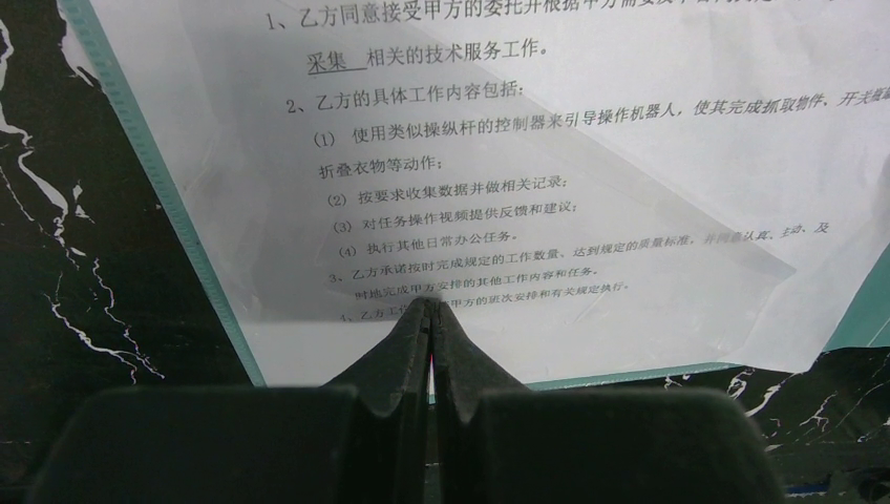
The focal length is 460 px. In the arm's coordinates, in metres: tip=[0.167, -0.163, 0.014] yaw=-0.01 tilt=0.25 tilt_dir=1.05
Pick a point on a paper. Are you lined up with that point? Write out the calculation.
Paper: pixel (591, 167)
Spot straight below the gripper: (429, 309)
Gap right in the image ≈ 0.043 m
Gap up in the image ≈ 0.050 m
Image right, in the arm's axes = (cos(yaw), sin(yaw)) = (cos(-0.01), sin(-0.01)) = (1.000, -0.010)
Image up, in the arm's axes = (-sin(yaw), cos(yaw)) = (0.010, 1.000)
Move = gap right × image right + gap up × image up = 0.043 × (1.000, -0.010) + 0.050 × (0.010, 1.000) = (0.043, 0.050) m
Target = tip + move = (0.167, -0.163) + (0.043, 0.050) = (0.210, -0.113) m
Distance to move = √(0.043² + 0.050²) = 0.066 m
Lined up (within 0.02 m)? 0.066 ≥ 0.02, so no
